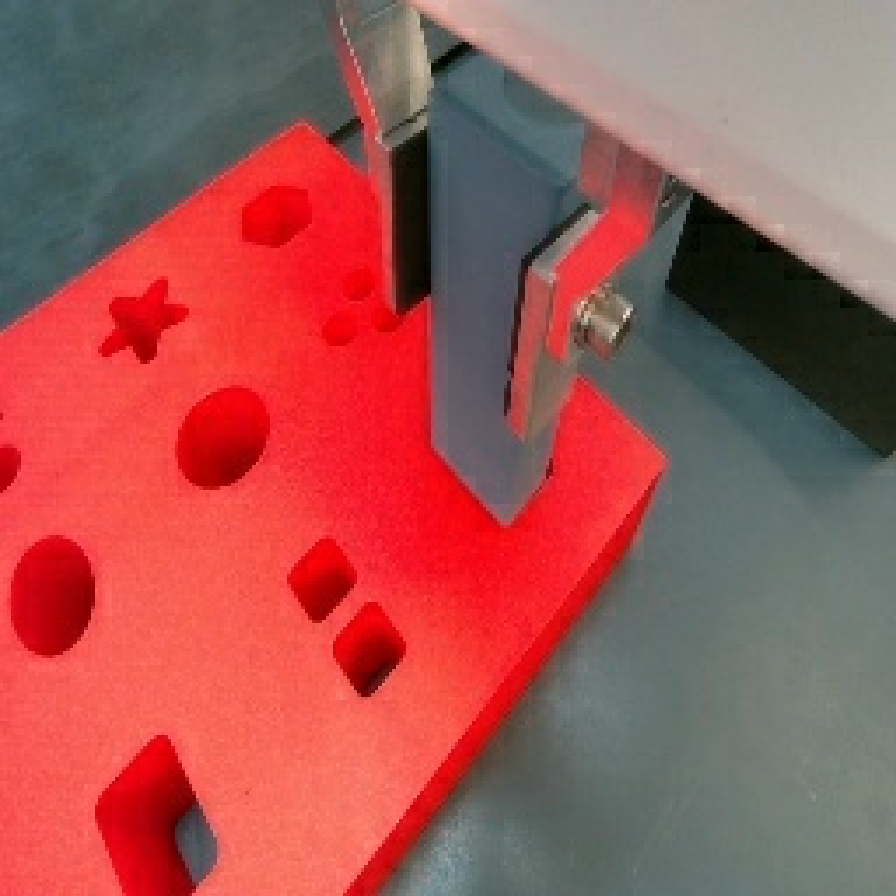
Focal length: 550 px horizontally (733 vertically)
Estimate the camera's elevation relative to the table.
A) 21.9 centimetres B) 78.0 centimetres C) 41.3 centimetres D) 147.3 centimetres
A
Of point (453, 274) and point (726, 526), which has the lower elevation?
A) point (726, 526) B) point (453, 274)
A
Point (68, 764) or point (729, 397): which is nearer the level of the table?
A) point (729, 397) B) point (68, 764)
A
